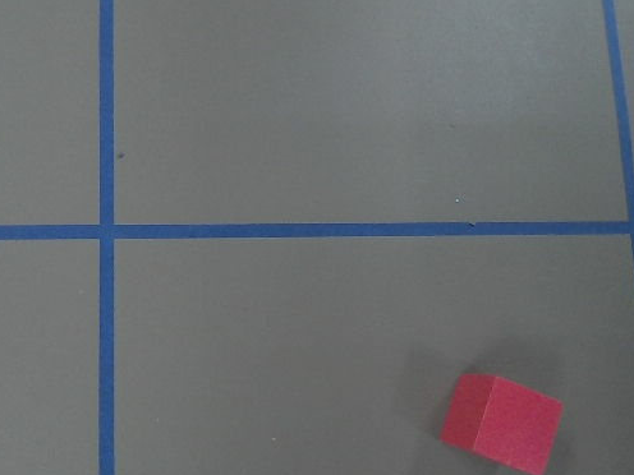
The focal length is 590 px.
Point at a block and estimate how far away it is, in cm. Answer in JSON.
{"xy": [501, 420], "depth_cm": 38.3}
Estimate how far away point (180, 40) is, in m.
0.441
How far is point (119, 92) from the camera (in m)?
0.431
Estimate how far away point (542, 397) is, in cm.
38.8
